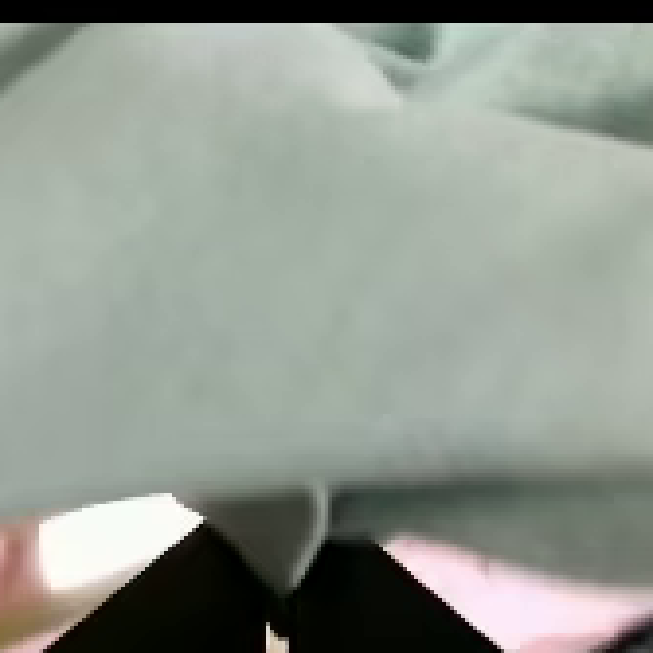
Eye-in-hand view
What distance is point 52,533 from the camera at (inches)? 8.2 inches.
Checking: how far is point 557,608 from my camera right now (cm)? About 34.6 centimeters from the camera.
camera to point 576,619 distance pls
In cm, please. 35.7 centimeters.
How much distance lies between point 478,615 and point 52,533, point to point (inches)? About 6.6 inches apart.
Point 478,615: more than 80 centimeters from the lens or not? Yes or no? No.
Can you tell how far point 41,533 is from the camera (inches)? It's about 8.2 inches away.
